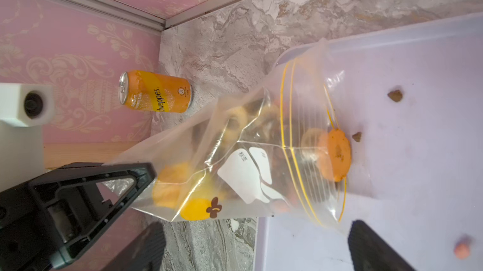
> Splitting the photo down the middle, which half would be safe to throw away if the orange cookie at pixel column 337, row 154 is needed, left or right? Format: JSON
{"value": "left"}
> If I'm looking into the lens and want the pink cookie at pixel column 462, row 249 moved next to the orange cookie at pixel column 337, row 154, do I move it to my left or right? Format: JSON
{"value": "right"}
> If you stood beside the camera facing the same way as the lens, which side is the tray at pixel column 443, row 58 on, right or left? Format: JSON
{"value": "right"}
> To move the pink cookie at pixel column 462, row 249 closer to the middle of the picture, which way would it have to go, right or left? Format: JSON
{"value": "left"}
